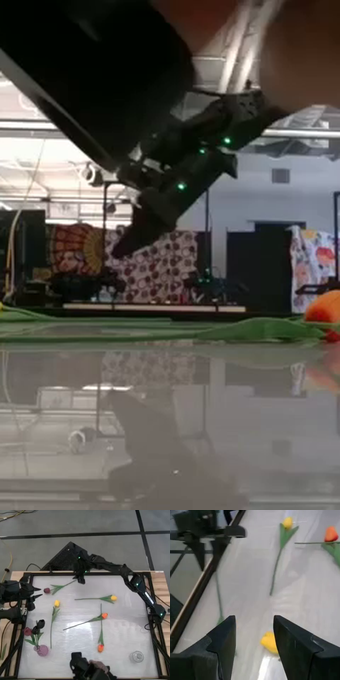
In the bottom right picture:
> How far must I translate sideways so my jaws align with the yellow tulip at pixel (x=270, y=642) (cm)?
Roughly 5.0 cm to the right for the yellow tulip at pixel (x=270, y=642).
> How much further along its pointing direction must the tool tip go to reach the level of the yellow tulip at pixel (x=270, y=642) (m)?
The yellow tulip at pixel (x=270, y=642): 0.169 m.
